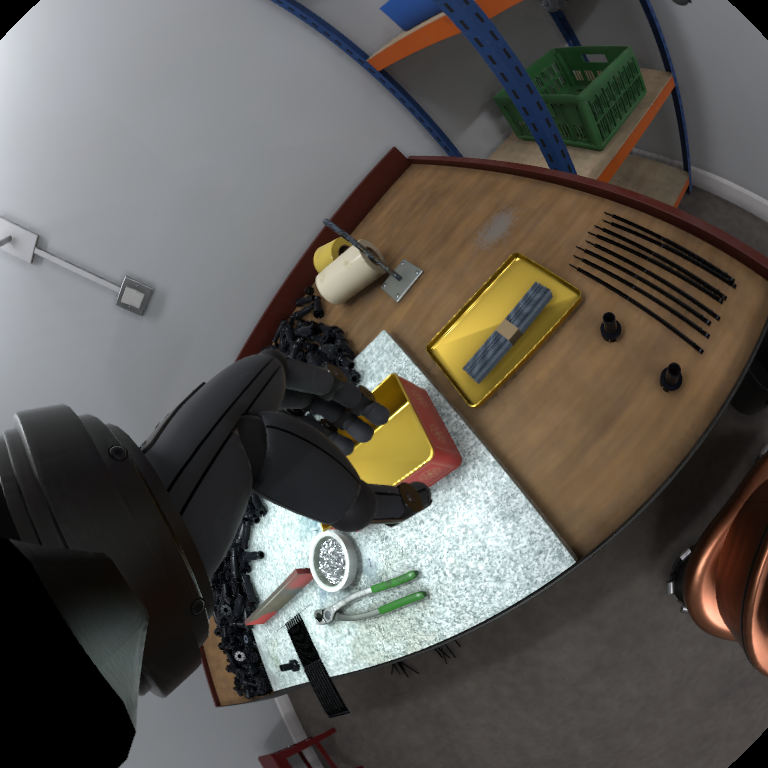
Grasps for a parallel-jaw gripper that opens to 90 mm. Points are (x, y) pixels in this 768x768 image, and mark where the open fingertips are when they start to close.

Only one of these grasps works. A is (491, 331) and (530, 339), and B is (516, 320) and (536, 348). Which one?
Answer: A

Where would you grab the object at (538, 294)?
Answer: [[485, 333], [532, 343]]

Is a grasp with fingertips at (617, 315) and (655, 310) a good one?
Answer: No

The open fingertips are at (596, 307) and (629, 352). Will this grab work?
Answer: Yes

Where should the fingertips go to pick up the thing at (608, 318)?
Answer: [[591, 334], [631, 328]]

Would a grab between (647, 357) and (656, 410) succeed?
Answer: No

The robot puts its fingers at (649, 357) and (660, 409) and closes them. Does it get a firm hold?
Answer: No

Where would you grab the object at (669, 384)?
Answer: [[650, 372], [689, 390]]

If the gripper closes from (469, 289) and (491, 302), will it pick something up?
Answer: Yes

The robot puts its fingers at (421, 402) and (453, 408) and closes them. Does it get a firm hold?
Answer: No

